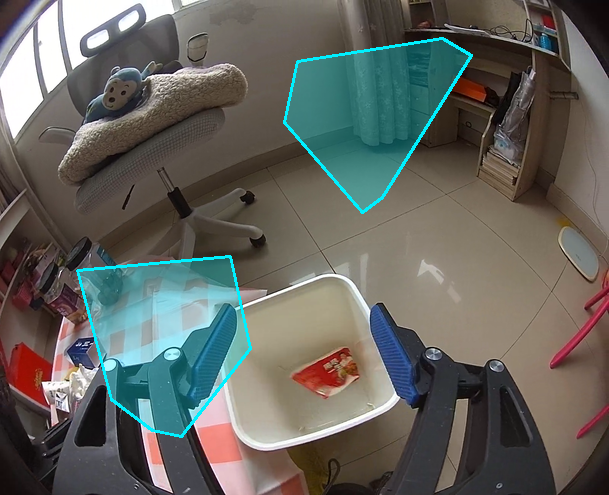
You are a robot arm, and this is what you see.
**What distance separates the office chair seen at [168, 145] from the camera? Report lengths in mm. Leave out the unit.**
429

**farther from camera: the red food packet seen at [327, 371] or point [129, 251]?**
point [129, 251]

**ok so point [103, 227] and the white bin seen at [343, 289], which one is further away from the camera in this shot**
point [103, 227]

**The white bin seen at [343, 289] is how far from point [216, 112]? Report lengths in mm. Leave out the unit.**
502

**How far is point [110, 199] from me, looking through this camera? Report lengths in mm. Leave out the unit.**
413

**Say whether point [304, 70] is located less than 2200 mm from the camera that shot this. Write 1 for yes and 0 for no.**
1

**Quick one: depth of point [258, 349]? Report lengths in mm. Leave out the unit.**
419

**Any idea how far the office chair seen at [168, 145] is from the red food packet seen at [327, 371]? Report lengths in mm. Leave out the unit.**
612

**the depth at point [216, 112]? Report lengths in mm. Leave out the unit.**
480

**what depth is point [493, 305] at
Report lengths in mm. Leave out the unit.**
494

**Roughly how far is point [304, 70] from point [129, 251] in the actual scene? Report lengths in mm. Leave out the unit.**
1405

